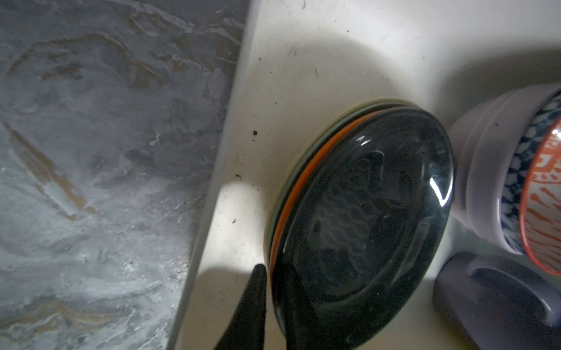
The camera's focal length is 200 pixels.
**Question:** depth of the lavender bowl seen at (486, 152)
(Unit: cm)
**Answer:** 13 cm

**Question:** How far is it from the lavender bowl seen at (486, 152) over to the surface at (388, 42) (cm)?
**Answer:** 9 cm

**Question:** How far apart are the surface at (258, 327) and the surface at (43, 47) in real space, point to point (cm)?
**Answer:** 15 cm

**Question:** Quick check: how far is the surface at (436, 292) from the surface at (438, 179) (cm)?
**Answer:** 16 cm

